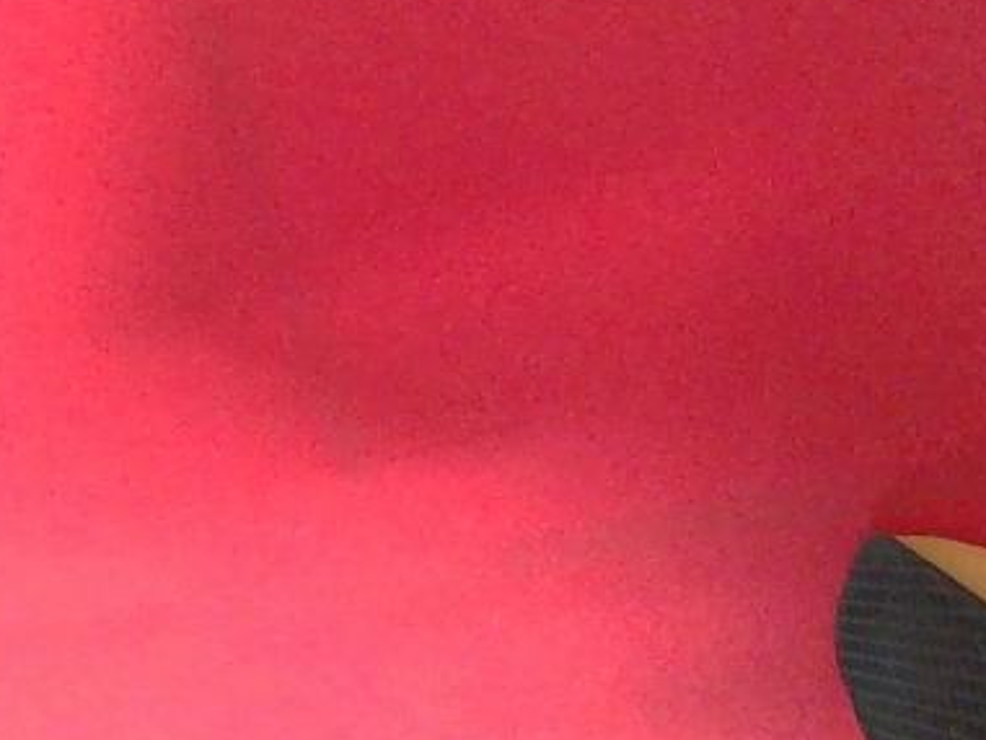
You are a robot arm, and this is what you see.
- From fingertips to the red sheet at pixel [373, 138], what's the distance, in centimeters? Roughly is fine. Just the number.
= 5
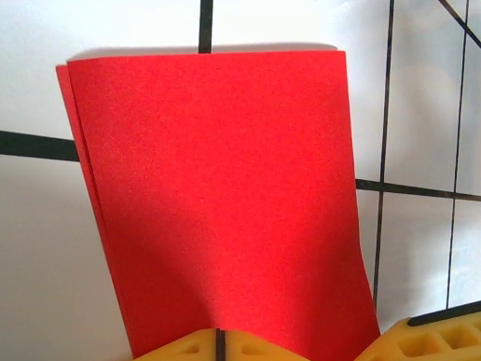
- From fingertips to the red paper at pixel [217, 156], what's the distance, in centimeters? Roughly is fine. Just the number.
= 5
